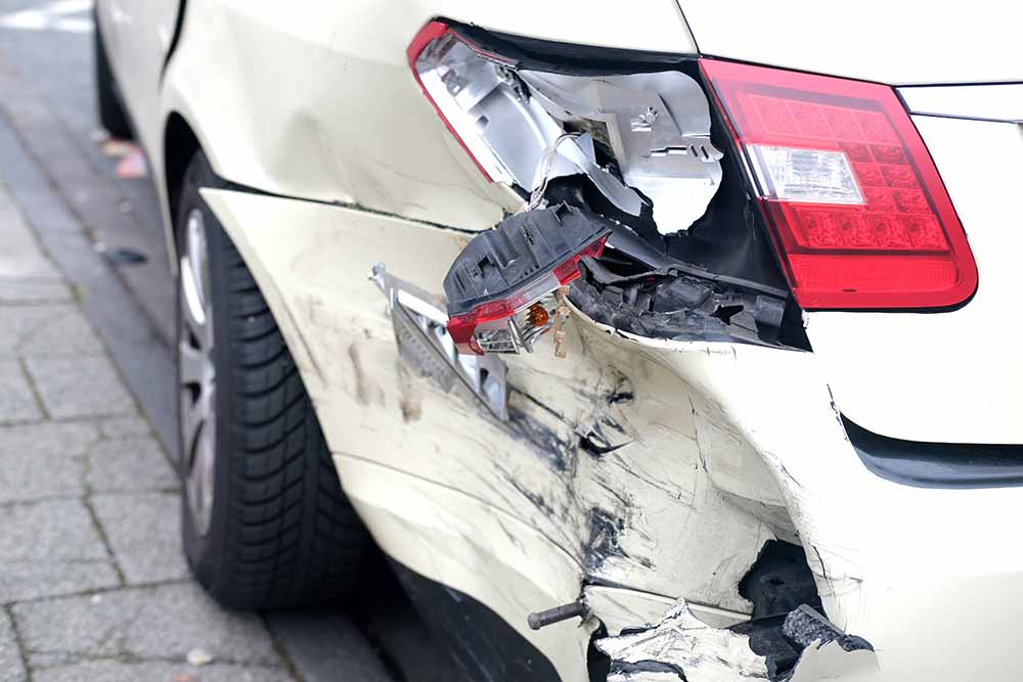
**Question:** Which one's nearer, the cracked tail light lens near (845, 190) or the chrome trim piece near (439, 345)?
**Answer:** the cracked tail light lens

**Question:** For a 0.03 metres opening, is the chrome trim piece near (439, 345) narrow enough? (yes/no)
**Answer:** no

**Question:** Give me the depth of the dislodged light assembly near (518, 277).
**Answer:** 1.7 metres

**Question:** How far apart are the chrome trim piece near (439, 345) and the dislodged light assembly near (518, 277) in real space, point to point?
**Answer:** 0.3 metres

